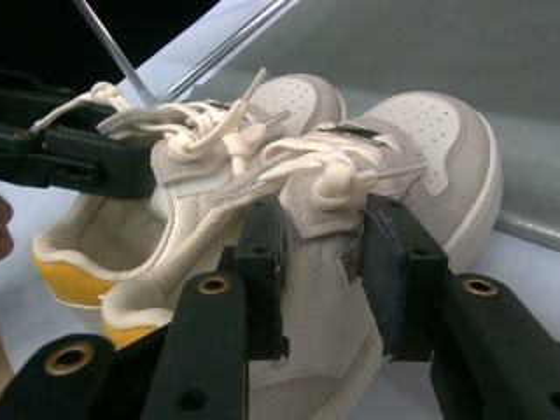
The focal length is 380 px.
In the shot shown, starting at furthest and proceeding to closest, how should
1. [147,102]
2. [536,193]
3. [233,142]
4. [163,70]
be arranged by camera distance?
[163,70]
[147,102]
[536,193]
[233,142]

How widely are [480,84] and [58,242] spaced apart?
24.8 centimetres

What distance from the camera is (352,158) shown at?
0.106m

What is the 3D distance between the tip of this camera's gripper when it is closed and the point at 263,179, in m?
0.024

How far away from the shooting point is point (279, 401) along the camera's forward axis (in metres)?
0.092

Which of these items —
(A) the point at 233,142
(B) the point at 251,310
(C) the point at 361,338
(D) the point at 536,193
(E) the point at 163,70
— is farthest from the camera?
(E) the point at 163,70

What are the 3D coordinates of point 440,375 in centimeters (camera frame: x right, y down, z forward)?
(3.0, 3.1, 6.9)

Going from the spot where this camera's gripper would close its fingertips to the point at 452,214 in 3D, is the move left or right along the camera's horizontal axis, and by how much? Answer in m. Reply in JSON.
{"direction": "right", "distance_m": 0.045}

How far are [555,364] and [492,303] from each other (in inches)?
0.57

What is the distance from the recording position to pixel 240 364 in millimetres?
52

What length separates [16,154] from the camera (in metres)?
0.138

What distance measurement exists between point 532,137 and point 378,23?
0.609 feet

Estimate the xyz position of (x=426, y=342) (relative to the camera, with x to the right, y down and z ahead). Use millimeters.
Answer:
(29, 26, 75)

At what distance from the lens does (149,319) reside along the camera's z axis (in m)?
0.095

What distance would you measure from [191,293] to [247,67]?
0.333m

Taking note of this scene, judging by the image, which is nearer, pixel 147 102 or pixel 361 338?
pixel 361 338

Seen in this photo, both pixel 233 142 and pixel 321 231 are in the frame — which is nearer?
pixel 321 231

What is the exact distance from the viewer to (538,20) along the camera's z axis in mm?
254

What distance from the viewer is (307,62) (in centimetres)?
32.9

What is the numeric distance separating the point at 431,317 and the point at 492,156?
88mm

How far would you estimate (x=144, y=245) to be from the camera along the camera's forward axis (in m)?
0.168

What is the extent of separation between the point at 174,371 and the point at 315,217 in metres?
0.054

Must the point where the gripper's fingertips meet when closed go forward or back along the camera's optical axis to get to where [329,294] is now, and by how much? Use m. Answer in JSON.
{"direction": "back", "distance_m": 0.018}

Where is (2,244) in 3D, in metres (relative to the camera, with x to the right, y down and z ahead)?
(-0.143, 0.018, 0.196)

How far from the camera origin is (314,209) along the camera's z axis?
9.6 centimetres

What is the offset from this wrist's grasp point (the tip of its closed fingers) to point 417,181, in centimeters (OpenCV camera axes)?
(3.3, -1.8, 0.7)

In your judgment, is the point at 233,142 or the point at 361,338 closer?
the point at 361,338
